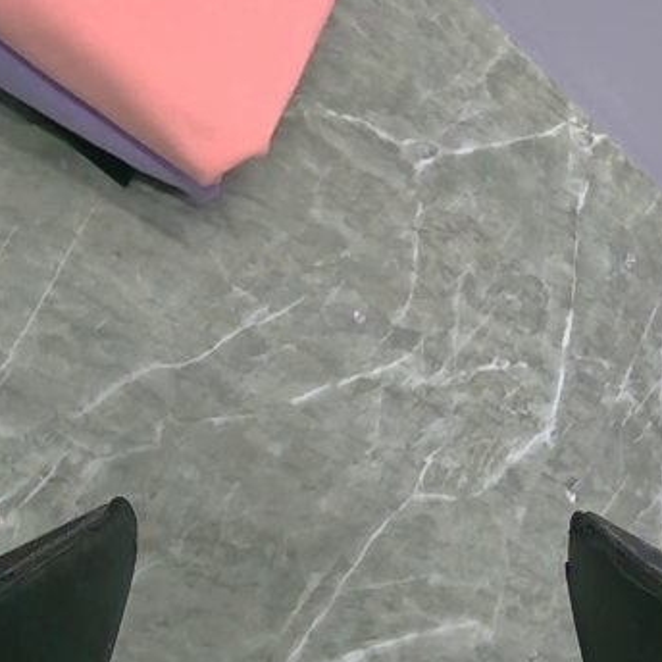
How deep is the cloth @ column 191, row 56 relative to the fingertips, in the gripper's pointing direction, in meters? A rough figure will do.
0.23 m.

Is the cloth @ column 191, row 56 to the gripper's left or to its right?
Left.

